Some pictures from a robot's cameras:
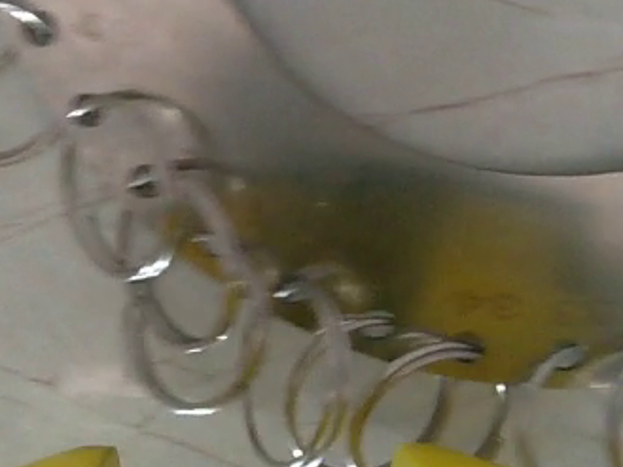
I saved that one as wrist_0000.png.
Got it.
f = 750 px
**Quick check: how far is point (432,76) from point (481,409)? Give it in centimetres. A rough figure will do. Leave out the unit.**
4

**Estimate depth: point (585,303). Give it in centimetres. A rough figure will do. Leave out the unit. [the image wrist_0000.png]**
10

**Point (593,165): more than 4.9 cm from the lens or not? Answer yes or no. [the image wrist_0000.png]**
yes

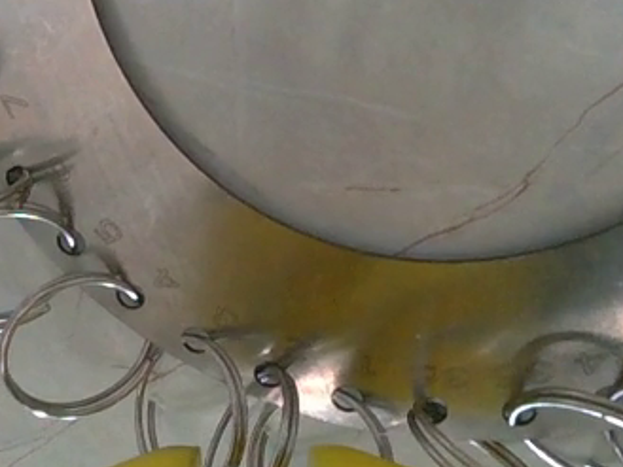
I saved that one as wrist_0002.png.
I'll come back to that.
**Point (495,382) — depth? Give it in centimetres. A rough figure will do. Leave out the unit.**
11

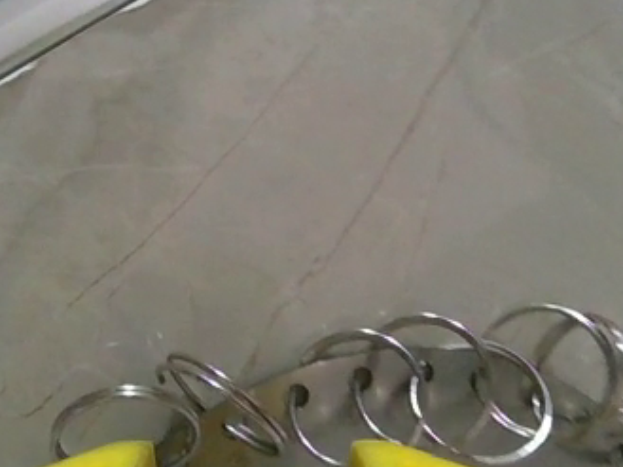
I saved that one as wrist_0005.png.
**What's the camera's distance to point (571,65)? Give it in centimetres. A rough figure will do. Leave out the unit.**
14

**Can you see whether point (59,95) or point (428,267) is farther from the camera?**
point (428,267)

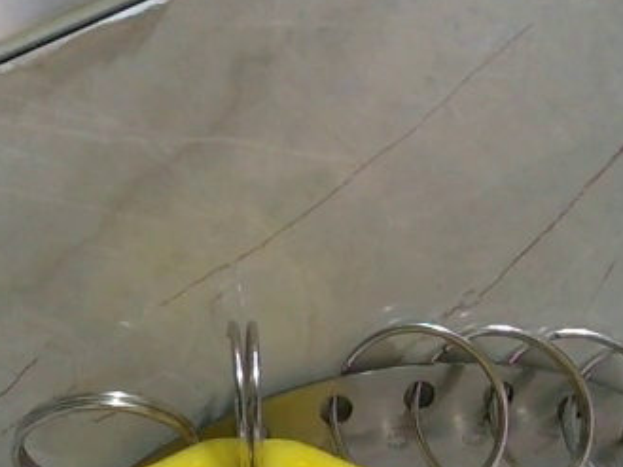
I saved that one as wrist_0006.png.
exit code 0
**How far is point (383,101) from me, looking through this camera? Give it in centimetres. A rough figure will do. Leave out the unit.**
9

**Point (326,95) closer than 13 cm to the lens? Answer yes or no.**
yes

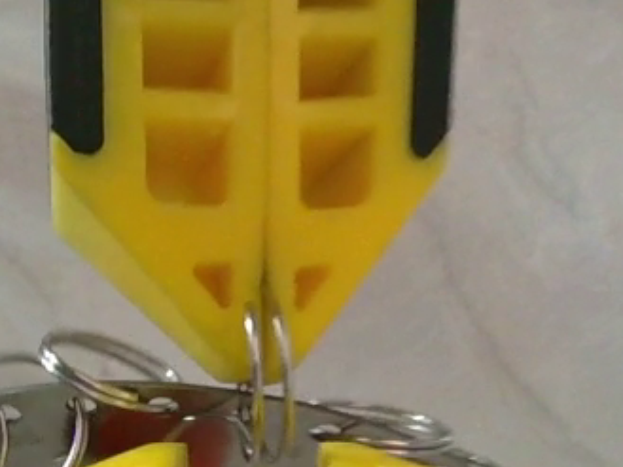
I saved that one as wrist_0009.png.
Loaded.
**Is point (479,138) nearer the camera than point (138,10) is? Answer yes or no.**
no

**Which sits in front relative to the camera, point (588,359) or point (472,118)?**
point (588,359)

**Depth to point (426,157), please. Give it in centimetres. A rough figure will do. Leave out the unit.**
10

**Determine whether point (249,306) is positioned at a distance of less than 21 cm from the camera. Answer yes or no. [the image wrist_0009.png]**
yes

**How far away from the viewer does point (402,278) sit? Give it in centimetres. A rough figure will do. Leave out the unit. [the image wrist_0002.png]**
10

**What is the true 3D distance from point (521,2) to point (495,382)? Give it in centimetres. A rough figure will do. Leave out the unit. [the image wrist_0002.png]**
5

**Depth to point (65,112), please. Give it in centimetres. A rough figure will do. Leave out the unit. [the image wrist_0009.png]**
8

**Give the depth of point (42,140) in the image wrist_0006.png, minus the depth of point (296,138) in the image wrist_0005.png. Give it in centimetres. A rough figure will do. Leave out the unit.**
-4

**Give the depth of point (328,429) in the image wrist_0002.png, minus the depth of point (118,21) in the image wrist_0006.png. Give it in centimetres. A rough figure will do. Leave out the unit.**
3

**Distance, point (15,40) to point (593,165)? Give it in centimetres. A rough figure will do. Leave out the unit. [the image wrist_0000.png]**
7

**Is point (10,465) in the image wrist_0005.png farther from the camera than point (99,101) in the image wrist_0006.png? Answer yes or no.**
yes

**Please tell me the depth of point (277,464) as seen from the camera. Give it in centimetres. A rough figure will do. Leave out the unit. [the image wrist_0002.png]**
11

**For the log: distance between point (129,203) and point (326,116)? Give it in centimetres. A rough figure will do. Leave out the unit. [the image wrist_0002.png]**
3

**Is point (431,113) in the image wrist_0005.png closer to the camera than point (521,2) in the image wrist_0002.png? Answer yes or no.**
no

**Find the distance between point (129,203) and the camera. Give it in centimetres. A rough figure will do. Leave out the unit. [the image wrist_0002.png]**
10

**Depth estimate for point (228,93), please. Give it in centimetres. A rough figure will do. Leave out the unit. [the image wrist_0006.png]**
9

